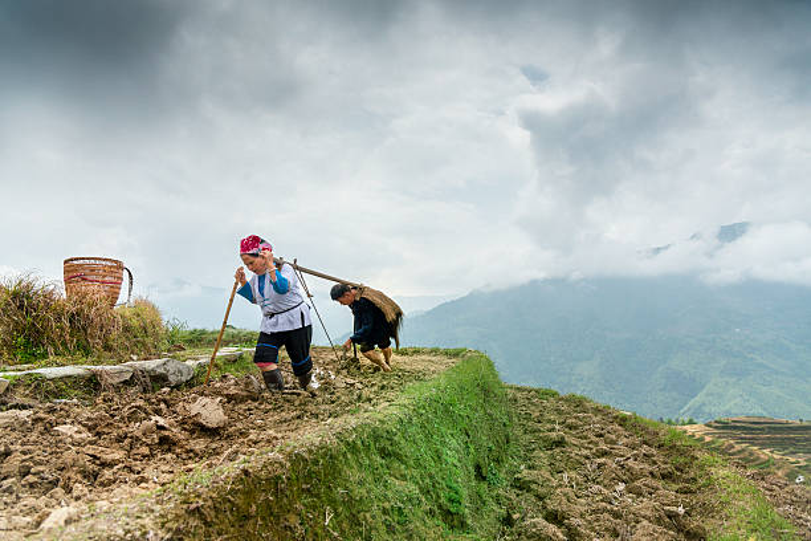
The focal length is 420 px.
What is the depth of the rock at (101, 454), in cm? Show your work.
Opposite edges: (81, 451), (125, 459)
True size ≈ 30.0 cm
Size in pixels = √((125 − 81)² + (459 − 451)²) = 45 px
Distance = focal length × true size / size in pixels = 420 × 30.0 / 45 = 280.0 cm
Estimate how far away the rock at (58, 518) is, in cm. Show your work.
Opposite edges: (40, 525), (76, 514)
True size ≈ 17.8 cm
Size in pixels = √((76 − 40)² + (525 − 514)²) = 38 px
Distance = focal length × true size / size in pixels = 420 × 17.8 / 38 = 196.7 cm
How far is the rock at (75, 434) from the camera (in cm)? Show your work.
Opposite edges: (54, 427), (91, 438)
True size ≈ 29.6 cm
Size in pixels = √((91 − 54)² + (438 − 427)²) = 39 px
Distance = focal length × true size / size in pixels = 420 × 29.6 / 39 = 318.8 cm
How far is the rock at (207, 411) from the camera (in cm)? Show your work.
Opposite edges: (189, 413), (225, 414)
True size ≈ 30.4 cm
Size in pixels = √((225 − 189)² + (414 − 413)²) = 36 px
Distance = focal length × true size / size in pixels = 420 × 30.4 / 36 = 354.7 cm
